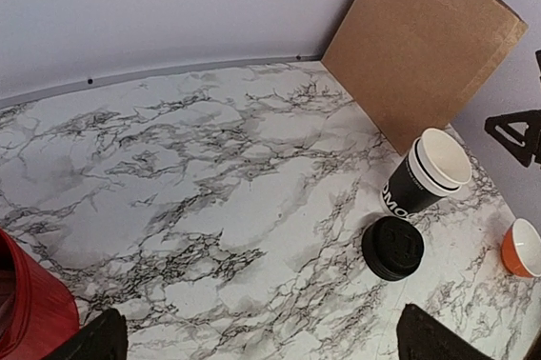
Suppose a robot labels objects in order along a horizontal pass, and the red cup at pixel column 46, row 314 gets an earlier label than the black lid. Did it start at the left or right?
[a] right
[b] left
[b]
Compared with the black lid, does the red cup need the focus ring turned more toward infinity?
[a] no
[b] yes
[a]
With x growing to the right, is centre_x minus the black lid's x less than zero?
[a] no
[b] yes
[b]
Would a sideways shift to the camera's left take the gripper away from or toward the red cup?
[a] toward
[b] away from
[a]
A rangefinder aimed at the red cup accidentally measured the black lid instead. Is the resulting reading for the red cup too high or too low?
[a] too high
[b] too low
[a]
